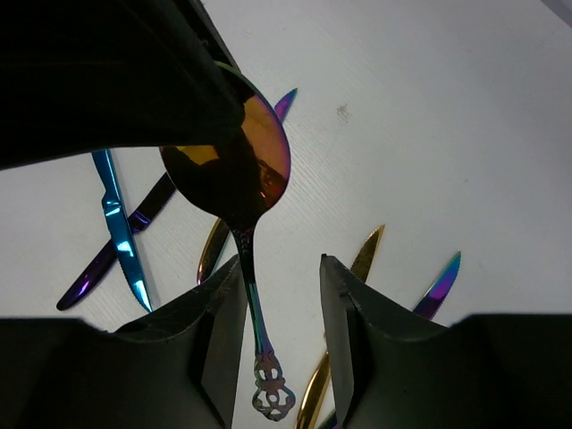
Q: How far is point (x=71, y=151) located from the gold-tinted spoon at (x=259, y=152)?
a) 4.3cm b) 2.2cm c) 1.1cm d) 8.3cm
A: a
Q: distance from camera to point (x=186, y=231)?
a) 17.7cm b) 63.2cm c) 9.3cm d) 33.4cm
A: d
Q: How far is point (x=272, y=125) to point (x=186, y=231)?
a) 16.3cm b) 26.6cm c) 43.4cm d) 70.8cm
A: b
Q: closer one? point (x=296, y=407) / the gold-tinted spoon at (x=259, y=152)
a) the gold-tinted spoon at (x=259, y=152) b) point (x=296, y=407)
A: a
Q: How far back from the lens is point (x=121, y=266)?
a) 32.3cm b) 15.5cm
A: a
